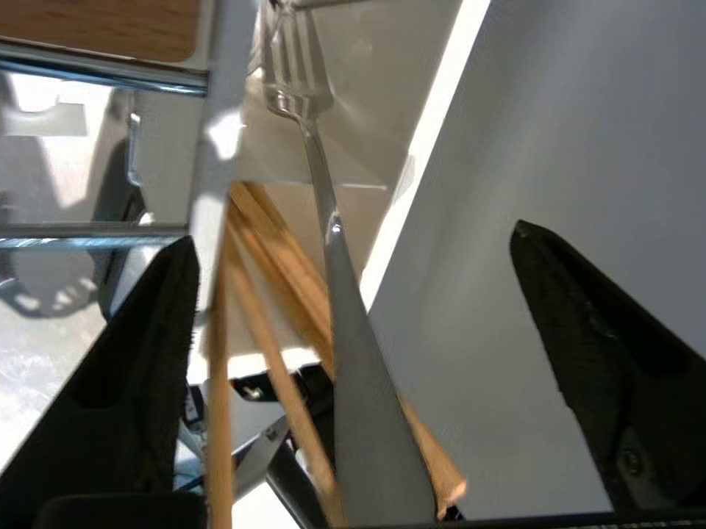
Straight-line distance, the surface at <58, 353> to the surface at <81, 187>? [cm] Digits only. 31.8
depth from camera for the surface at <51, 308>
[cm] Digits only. 75.6
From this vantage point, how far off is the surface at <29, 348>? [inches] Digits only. 30.5
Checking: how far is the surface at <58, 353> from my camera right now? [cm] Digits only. 80.5
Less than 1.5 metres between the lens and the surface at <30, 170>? yes
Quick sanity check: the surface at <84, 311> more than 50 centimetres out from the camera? yes
